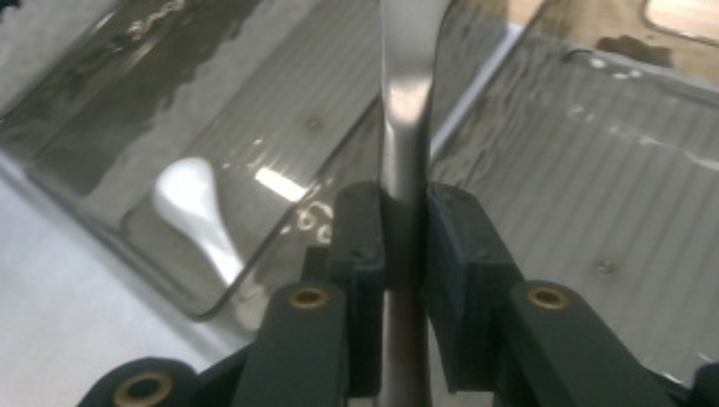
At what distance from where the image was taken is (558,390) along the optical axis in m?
0.053

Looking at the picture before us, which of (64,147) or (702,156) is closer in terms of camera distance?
(702,156)

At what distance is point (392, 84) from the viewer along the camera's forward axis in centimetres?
8.8

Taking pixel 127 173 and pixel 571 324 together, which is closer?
pixel 571 324

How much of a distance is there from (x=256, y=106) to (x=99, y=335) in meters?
0.176

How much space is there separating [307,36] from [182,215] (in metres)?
0.165

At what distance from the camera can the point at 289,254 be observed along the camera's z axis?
0.211m

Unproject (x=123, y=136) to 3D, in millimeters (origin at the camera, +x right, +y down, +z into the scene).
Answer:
(-175, -50, 350)

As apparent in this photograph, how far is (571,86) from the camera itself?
28.2 cm

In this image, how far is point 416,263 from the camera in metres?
0.093

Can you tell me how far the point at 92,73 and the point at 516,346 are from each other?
1.412 feet

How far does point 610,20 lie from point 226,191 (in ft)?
0.831

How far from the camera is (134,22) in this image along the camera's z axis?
0.415m

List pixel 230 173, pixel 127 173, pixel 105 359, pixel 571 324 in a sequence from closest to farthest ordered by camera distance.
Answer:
pixel 571 324
pixel 105 359
pixel 230 173
pixel 127 173

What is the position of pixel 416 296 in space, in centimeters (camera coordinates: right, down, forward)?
(1.1, 1.8, 9.3)

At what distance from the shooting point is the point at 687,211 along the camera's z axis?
0.777 ft

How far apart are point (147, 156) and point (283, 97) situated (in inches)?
4.14

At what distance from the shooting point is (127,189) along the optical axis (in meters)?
0.327

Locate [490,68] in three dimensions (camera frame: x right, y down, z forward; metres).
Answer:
(0.084, -0.087, 0.302)

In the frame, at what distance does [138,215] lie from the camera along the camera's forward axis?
31.3cm

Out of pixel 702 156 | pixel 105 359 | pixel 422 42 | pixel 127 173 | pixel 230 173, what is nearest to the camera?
pixel 422 42

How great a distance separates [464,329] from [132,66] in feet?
1.295
